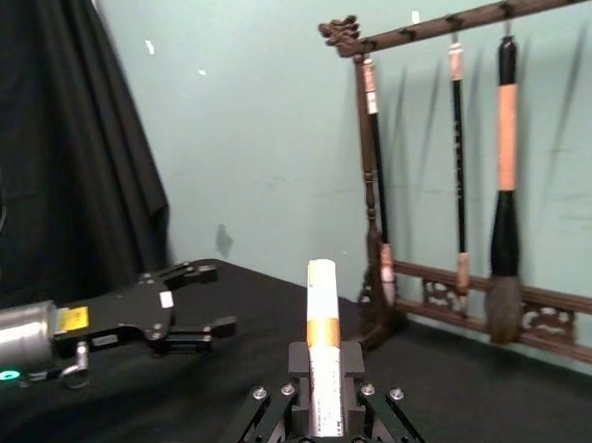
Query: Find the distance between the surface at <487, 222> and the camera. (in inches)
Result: 16.4 in, roughly.
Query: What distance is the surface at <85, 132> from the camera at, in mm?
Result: 892 mm from the camera.
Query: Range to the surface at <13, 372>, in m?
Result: Estimated at 0.325 m.
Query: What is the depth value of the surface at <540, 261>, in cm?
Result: Somewhere near 38.6 cm.
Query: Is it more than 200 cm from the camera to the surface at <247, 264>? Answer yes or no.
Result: no
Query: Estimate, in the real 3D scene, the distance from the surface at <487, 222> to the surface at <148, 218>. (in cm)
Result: It's about 77.9 cm.
